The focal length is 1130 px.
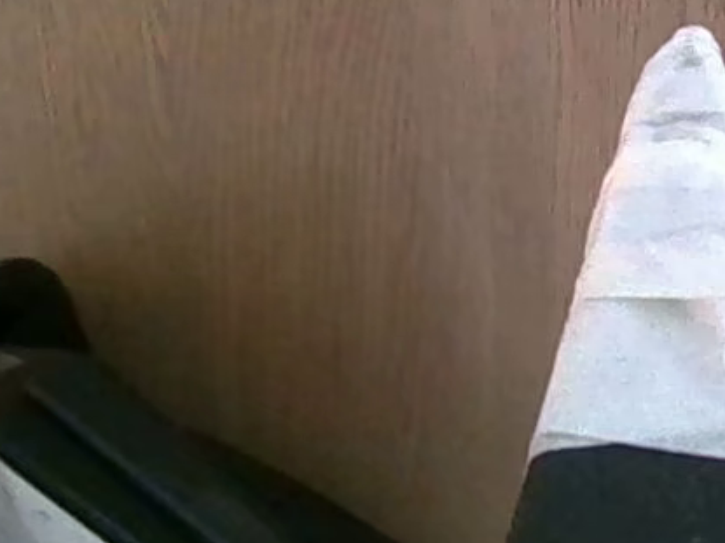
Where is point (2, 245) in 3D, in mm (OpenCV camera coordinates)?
(-189, -17, 670)

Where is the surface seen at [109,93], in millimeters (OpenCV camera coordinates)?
(-131, -96, 636)

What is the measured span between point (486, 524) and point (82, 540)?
296mm

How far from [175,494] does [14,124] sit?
0.303m

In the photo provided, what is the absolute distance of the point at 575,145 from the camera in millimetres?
580

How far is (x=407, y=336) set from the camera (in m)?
0.626

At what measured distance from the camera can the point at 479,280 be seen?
60.9cm

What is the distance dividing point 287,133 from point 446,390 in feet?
0.532

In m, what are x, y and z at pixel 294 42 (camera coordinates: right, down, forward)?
(-0.034, -0.120, 0.604)

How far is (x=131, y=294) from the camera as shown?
25.93 inches

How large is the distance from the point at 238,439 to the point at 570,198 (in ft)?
0.745

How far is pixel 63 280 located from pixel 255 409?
0.125m

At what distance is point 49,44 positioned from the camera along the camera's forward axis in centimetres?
63.7

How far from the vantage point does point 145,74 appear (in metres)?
0.628

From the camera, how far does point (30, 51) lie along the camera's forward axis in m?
0.641

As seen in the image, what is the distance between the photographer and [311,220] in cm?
62.4

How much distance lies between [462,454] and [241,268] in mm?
156

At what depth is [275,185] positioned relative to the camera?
62.5 cm
